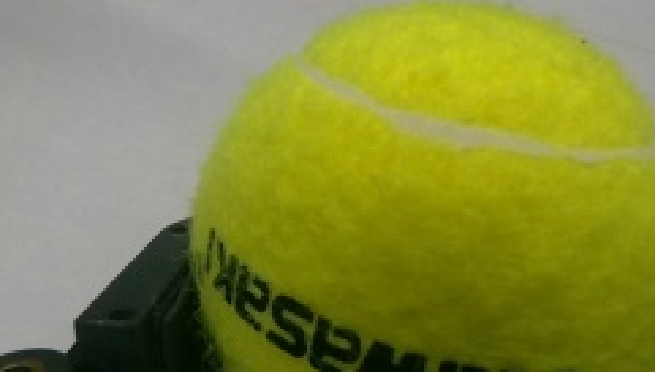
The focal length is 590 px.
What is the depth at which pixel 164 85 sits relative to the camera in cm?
22.2

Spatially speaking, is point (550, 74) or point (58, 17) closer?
point (550, 74)

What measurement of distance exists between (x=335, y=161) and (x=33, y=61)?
221mm

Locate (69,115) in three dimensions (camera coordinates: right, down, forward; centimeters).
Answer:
(-8.7, -2.3, 21.1)

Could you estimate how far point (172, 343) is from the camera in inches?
2.79

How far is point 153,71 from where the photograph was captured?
22.8cm

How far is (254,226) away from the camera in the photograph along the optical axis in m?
0.053

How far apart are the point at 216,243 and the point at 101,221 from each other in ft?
0.422

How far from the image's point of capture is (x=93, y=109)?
21.3cm

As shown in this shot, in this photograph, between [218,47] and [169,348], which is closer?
[169,348]

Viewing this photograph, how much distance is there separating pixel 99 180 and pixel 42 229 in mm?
23

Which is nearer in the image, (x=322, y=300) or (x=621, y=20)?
(x=322, y=300)

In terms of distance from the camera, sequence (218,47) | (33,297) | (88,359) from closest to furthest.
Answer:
(88,359) → (33,297) → (218,47)

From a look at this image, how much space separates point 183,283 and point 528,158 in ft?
0.159

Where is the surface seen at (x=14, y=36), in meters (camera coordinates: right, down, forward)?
(-0.122, -0.058, 0.248)

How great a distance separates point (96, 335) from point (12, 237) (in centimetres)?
12.2

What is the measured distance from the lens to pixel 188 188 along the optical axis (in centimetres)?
18.4

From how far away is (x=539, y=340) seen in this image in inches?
1.77

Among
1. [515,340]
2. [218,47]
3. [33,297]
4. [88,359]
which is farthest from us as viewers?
[218,47]

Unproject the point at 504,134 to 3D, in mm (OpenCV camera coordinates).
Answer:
(14, -4, 47)

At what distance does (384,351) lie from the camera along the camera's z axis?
0.154ft

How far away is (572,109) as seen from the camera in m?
0.049
